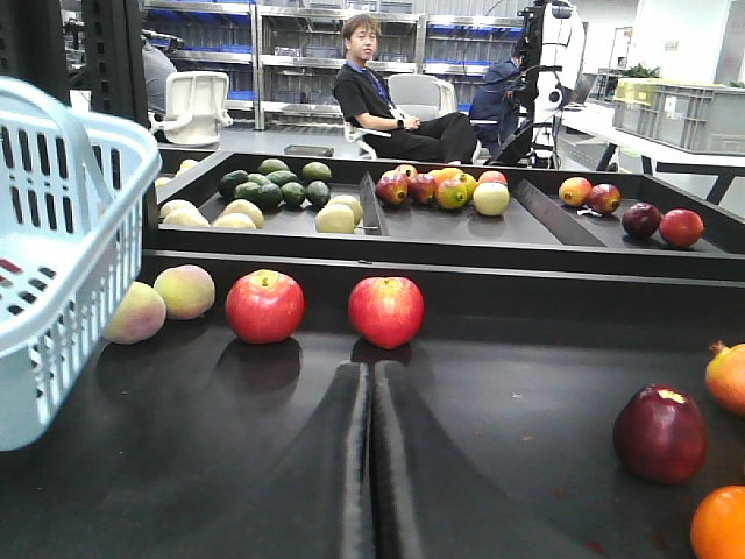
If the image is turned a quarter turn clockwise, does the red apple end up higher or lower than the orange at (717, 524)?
Higher.
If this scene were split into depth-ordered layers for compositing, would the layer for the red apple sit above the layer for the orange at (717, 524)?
No.
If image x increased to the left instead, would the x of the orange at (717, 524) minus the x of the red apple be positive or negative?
Negative.
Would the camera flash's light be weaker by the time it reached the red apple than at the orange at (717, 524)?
Yes.
